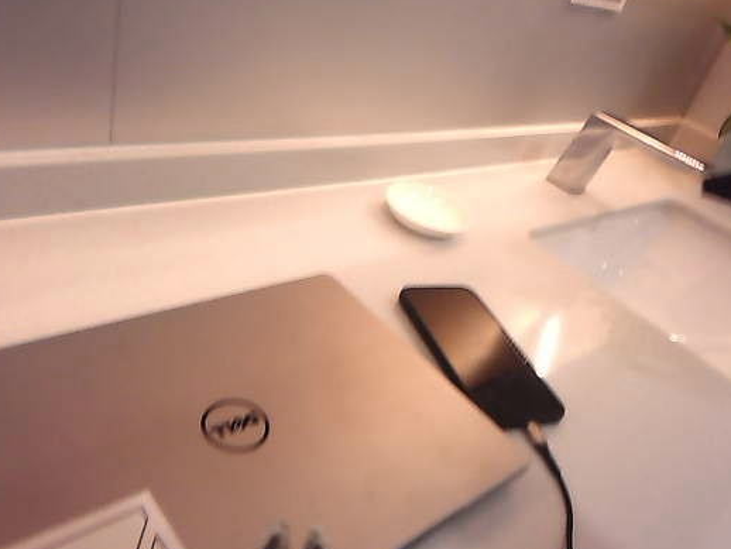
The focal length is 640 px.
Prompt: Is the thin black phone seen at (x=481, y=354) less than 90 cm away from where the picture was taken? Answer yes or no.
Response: yes

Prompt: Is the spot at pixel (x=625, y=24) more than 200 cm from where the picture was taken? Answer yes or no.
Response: no

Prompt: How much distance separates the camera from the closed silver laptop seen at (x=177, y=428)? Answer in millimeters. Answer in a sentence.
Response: The closed silver laptop seen at (x=177, y=428) is at a depth of 361 mm.

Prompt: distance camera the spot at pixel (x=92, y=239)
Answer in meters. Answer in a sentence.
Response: The range from the camera to the spot at pixel (x=92, y=239) is 0.523 m.

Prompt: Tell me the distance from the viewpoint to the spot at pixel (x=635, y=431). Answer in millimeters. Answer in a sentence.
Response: From where the picture was taken, the spot at pixel (x=635, y=431) is about 514 mm away.

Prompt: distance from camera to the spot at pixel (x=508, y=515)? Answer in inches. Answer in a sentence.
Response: Looking through the camera, the spot at pixel (x=508, y=515) is about 15.9 in away.

